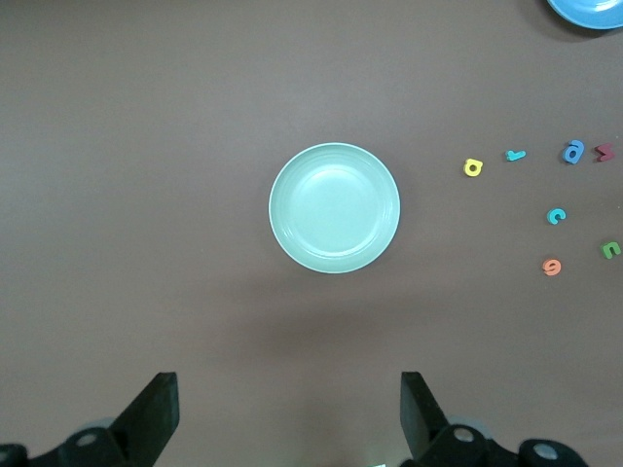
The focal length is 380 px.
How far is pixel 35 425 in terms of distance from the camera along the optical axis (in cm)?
66.1

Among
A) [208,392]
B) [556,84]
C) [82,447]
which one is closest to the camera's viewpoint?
[82,447]

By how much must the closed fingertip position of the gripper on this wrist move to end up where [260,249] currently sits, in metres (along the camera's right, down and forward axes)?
(-0.076, -0.044, 0.441)

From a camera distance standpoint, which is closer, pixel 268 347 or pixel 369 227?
pixel 369 227

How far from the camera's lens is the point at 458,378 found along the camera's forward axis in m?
0.63

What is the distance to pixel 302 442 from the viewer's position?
657 mm

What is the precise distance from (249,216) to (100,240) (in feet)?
0.81

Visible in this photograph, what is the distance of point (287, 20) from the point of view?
551 mm

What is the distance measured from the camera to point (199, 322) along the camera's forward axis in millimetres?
627

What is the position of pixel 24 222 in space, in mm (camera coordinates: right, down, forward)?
(-469, -25, 606)

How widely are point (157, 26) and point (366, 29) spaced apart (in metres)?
0.31

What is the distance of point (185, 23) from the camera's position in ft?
1.82

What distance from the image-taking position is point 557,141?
1.874 feet

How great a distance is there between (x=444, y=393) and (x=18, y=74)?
84.7 centimetres

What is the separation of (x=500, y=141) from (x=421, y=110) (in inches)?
5.20

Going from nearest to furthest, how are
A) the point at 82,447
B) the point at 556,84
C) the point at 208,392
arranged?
the point at 82,447
the point at 556,84
the point at 208,392

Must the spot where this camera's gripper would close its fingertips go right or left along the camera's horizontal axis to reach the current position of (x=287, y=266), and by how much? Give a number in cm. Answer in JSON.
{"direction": "left", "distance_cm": 3.3}

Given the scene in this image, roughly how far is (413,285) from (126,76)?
0.55 metres

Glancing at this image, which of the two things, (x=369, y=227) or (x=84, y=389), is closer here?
(x=369, y=227)

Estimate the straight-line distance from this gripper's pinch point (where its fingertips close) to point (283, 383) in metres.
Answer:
0.51

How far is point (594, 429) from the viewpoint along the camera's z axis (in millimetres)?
643

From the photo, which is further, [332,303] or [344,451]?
[344,451]

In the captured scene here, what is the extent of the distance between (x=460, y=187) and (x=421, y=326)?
9.18 inches

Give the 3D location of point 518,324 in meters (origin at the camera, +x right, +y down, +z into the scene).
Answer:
(0.336, 0.143, 0.617)

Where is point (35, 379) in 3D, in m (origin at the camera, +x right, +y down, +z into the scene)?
(-0.483, 0.246, 0.648)

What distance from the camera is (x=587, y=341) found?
620mm

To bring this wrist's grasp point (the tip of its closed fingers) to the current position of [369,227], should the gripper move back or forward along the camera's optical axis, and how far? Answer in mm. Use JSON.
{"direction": "forward", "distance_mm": 425}
